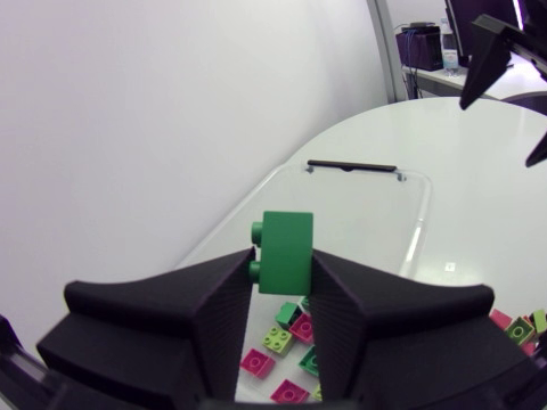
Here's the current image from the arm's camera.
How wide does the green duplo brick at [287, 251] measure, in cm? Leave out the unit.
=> 1.9
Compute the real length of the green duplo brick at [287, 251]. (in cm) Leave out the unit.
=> 3.1
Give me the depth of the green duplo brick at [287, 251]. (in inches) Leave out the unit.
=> 3.6
